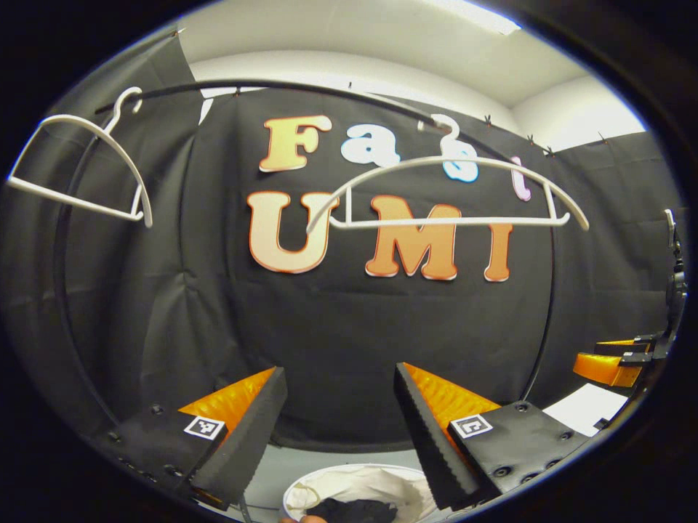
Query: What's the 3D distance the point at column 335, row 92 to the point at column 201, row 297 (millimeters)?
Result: They're about 809 millimeters apart.
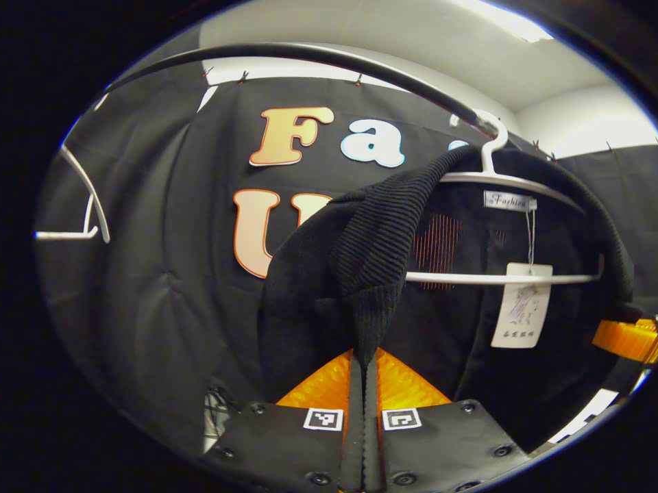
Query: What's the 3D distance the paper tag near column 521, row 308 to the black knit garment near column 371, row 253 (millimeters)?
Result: They're about 148 millimeters apart.
